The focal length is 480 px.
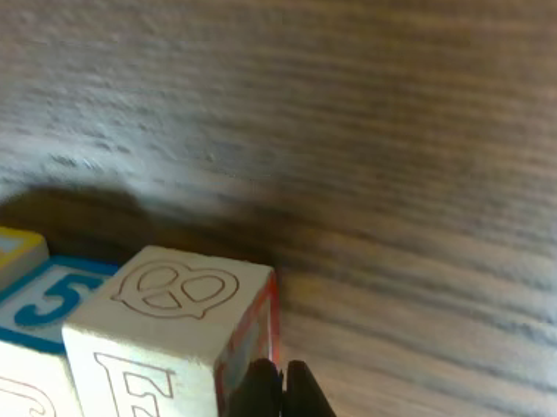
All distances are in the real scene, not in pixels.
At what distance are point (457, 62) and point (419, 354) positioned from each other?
58mm

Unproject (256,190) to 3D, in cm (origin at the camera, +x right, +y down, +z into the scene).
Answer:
(-0.4, -0.4, 9.4)

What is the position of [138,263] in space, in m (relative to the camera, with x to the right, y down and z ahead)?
(-0.030, 0.012, 0.101)

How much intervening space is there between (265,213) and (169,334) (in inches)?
1.16

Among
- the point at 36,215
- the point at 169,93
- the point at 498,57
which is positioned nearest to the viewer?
the point at 498,57

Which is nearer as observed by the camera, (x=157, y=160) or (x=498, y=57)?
(x=498, y=57)

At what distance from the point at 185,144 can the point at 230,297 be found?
3.2 centimetres

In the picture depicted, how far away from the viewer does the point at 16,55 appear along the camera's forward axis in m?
0.101

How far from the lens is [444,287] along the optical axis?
0.089 metres

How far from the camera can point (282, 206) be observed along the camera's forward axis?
94 millimetres

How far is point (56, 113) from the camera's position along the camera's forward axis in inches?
4.08

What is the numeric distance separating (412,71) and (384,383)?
2.61 inches

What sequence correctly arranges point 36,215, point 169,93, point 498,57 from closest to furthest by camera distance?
point 498,57, point 169,93, point 36,215

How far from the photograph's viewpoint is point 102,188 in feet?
0.354

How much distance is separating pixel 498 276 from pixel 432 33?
0.044 meters

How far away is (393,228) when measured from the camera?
8.8cm

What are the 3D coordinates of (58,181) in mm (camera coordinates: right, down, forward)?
(-52, -6, 112)

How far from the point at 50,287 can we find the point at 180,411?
47mm

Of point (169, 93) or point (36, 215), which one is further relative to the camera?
point (36, 215)

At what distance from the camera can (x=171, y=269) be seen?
0.099 metres

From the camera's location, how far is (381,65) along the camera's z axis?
0.253 ft

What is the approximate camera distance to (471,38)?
7.1cm
